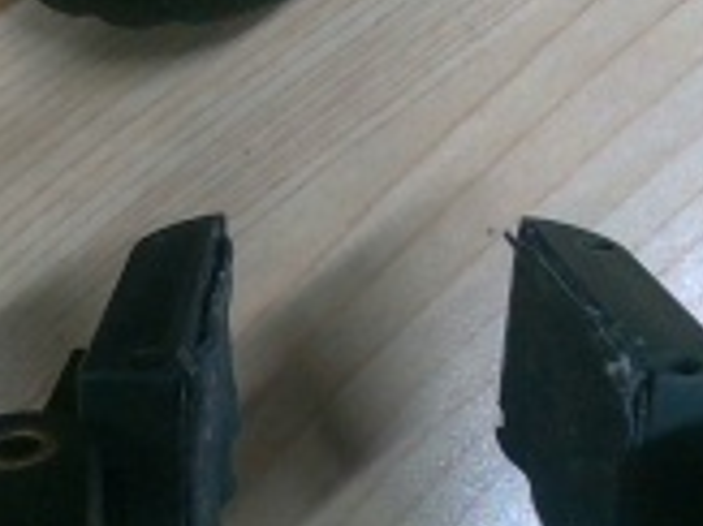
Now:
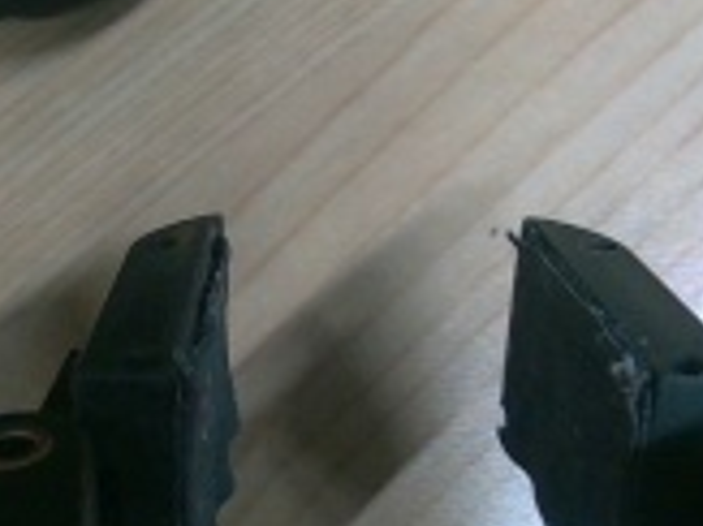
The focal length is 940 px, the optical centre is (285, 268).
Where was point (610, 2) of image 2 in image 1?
out of view
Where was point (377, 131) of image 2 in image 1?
[496, 142]
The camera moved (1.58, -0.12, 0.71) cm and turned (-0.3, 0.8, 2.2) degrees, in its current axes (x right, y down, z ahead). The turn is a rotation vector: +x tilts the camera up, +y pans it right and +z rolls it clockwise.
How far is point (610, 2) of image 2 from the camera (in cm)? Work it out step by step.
In image 1: out of view, so can't triangulate
Depth by eye ≈ 13.8 cm
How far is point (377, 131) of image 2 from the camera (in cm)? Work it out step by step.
In image 1: (496, 142)
Lens distortion: small
With the camera's turn undone = (496, 142) rotated by (0.3, -0.8, -2.2) degrees = (477, 130)
Shift in x = 477 - 377 = 100 px
Pixels from centre = 477 - 285 = 192 px
Depth = (focal length * move right - pixels from centre * move ahead) / shift = (940 * 1.58 - 192 * 0.71) / 100 = (1485.2 - 136.32) / 100 = 1348.88 / 100 = 13.5 cm
